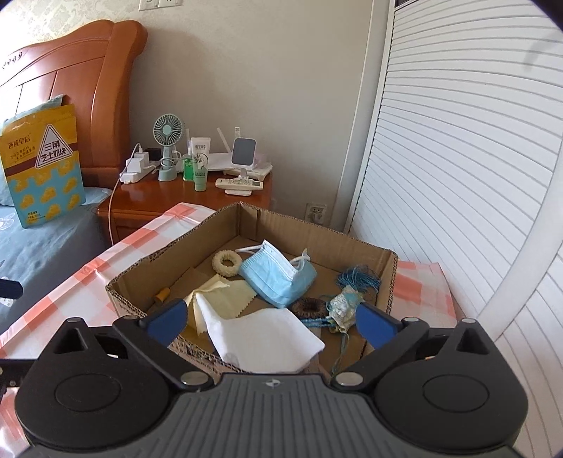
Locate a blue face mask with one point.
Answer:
[277, 278]

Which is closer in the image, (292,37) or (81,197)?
(81,197)

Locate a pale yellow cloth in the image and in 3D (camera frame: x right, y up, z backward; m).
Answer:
(225,299), at (-0.052, -0.064, -0.280)

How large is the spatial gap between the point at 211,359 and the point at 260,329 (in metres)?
0.075

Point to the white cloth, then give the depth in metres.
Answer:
(267, 336), 0.236 metres

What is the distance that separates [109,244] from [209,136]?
1.730ft

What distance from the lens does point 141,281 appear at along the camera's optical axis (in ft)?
0.862

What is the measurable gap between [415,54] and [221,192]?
69.0 cm

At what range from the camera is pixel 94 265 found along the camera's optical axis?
347 millimetres

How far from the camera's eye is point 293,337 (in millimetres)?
235

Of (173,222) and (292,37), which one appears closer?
(173,222)

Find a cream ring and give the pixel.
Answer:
(227,262)

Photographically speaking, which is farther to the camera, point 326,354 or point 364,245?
point 364,245

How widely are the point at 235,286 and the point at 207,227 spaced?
9.9 cm

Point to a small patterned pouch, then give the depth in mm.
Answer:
(347,302), 289 mm

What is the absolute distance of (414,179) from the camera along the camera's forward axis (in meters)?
0.563

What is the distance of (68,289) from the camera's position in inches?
11.53

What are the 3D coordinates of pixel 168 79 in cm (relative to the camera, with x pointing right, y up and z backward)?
(-38.0, 58.9, -77.3)

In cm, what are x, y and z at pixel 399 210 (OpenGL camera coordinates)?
(33.5, 8.0, -63.3)

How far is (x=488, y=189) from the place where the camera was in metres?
0.314

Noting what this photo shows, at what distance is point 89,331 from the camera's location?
0.071m

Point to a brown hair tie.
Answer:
[310,307]

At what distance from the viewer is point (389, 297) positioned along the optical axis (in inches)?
10.11
